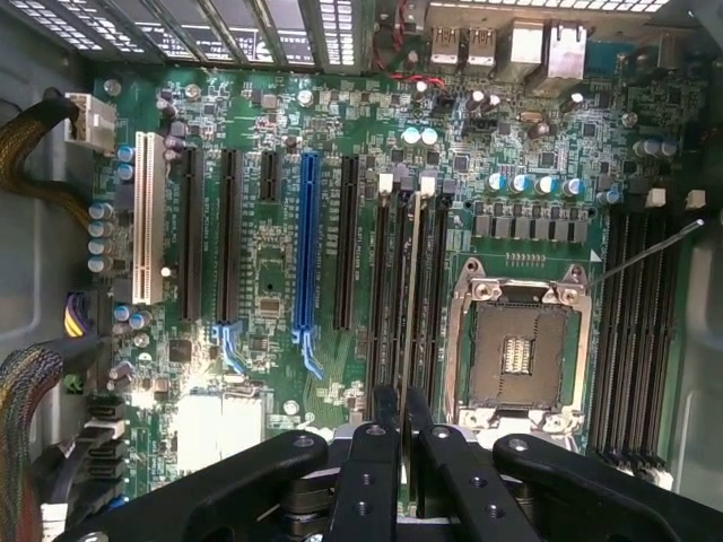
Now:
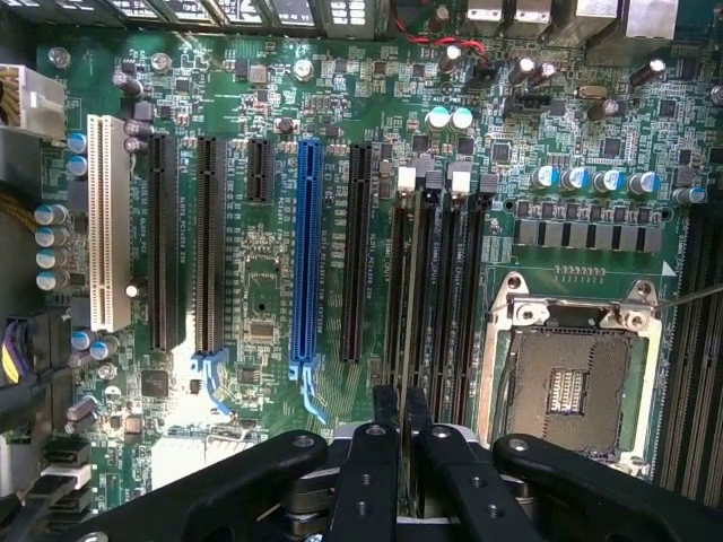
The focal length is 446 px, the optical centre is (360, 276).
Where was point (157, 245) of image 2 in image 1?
[187, 235]
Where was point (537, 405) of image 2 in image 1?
[493, 367]
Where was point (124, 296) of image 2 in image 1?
[159, 277]
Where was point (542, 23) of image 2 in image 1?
[488, 65]
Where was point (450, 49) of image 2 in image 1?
[419, 83]
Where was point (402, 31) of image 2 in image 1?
[383, 69]
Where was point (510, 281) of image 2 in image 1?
[469, 265]
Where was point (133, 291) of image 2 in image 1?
[167, 272]
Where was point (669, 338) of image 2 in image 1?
[598, 312]
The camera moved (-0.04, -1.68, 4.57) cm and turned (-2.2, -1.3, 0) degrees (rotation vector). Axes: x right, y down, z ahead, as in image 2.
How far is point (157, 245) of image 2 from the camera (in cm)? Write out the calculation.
In image 1: (187, 235)
Lens distortion: small
Corrected for the turn = (187, 235) rotated by (2.2, 1.3, 0) degrees = (198, 218)
Parallax in x = 198 - 157 = 41 px
Pixels from centre = 198 - 360 = -162 px
Depth = (focal length * move right - pixels from centre * move ahead) / parallax = (446 * (-0.04) - (-162) * 4.57) / 41 = (-17.84 - (-740.34)) / 41 = 722.5 / 41 = 17.6 cm
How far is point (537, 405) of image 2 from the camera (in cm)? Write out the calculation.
In image 1: (493, 367)
Lens distortion: small
Corrected for the turn = (493, 367) rotated by (2.2, 1.3, 0) degrees = (503, 350)
Parallax in y = 350 - 405 = -55 px
Pixels from centre = 350 - 276 = 74 px
Depth = (focal length * move down - pixels from centre * move ahead) / parallax = (446 * (-1.68) - 74 * 4.57) / (-55) = (-749.28 - 338.18) / (-55) = -1087.46 / (-55) = 19.8 cm
